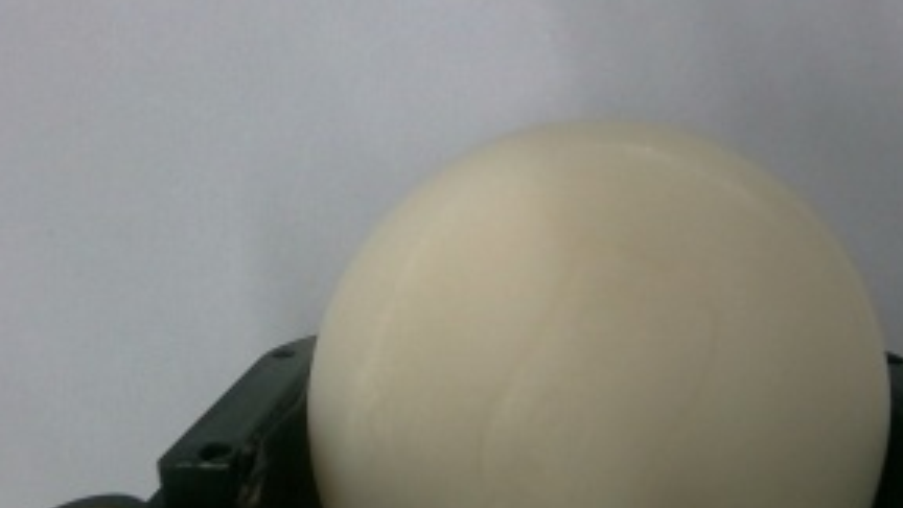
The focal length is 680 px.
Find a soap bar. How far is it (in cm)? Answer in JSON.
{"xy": [597, 387], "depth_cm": 6.1}
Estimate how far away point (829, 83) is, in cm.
10.5
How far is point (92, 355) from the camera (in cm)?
11.1
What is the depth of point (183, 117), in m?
0.109
